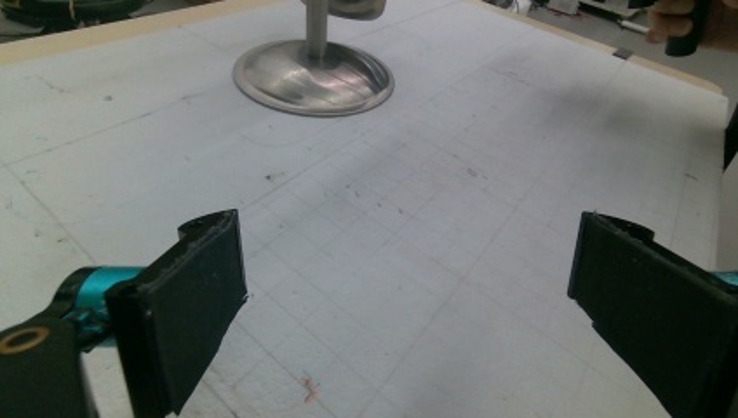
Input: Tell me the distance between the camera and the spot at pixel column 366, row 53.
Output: approx. 39.0 centimeters
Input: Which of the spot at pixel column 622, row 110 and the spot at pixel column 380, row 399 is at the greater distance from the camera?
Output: the spot at pixel column 622, row 110
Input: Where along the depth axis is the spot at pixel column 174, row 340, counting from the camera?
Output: approx. 6.2 centimeters
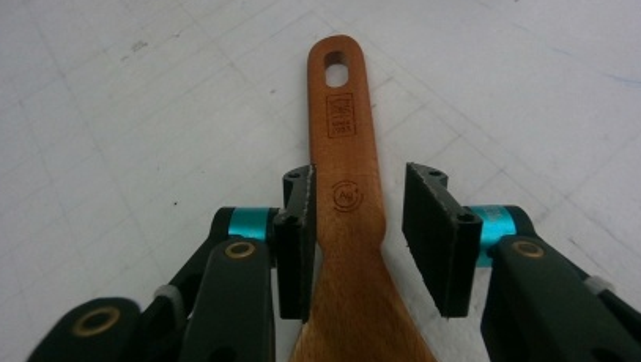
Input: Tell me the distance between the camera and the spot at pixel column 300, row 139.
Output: approx. 13.9 centimeters
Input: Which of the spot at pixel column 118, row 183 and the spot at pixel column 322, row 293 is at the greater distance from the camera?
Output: the spot at pixel column 118, row 183
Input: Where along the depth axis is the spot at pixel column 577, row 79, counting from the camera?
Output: approx. 13.2 centimeters
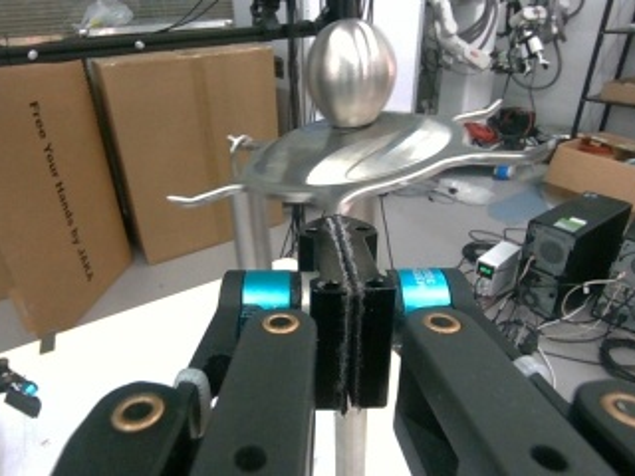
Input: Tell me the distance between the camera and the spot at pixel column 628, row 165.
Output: approx. 210.1 centimeters
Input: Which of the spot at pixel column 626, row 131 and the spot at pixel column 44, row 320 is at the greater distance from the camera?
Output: the spot at pixel column 626, row 131
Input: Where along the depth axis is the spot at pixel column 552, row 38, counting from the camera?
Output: approx. 260.9 centimeters
